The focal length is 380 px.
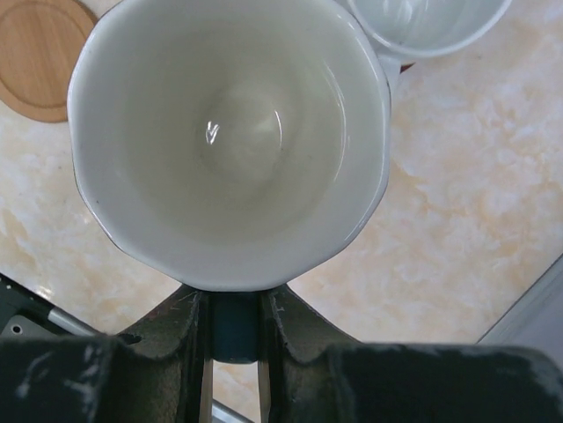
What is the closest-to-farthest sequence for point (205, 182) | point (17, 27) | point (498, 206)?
point (205, 182)
point (17, 27)
point (498, 206)

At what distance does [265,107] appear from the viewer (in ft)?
0.413

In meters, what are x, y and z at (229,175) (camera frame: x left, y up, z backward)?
(0.018, 0.012, -0.129)

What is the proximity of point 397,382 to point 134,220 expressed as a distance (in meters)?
0.089

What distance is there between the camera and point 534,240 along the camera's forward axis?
0.331 metres

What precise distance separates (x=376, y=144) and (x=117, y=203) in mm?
71

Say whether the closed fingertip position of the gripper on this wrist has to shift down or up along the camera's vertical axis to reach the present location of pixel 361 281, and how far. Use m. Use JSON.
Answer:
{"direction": "down", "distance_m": 0.037}

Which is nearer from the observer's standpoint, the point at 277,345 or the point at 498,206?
the point at 277,345

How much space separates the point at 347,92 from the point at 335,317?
263 mm

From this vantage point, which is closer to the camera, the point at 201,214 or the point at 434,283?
the point at 201,214

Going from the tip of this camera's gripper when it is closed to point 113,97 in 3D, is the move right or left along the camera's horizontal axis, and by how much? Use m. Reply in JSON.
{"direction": "left", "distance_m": 0.027}

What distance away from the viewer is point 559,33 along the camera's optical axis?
0.291m

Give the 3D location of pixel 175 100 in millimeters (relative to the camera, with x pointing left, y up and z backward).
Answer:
(32, 33, -113)

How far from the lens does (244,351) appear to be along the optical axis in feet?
0.363

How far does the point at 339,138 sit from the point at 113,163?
6.3cm

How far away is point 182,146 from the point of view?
0.122m

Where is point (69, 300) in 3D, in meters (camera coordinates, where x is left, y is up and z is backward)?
(0.180, -0.075, -0.305)

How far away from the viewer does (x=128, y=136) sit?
104 mm

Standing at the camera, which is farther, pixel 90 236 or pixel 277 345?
pixel 90 236

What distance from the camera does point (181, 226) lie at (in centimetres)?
11.2

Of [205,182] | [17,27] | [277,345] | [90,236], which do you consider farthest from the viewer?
[90,236]

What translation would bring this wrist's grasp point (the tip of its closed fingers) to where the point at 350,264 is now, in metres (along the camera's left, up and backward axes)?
(-0.073, -0.023, -0.173)

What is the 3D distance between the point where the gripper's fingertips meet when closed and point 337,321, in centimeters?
20.9

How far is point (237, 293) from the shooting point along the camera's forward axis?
0.368ft

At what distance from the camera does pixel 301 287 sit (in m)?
0.322

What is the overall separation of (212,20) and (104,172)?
0.160 feet

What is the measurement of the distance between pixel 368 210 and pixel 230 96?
0.190ft
